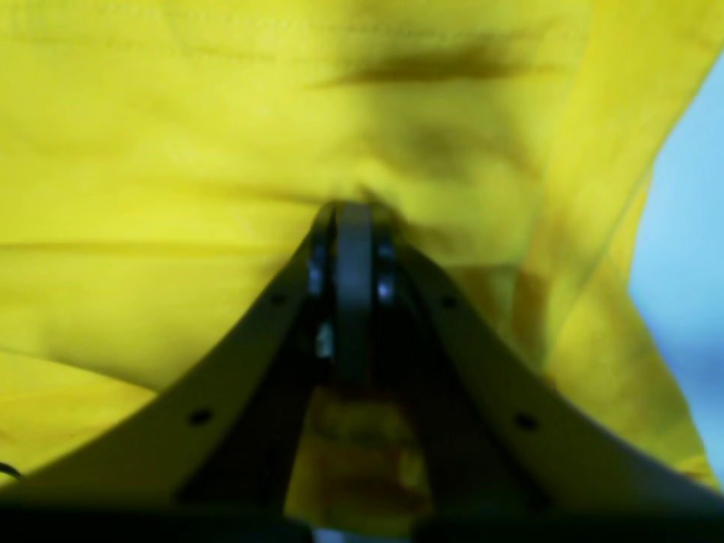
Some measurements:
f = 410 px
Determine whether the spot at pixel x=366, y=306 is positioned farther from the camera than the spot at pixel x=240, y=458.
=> Yep
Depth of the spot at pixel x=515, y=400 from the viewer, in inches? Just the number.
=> 2.4
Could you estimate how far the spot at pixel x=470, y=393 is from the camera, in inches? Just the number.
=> 2.5
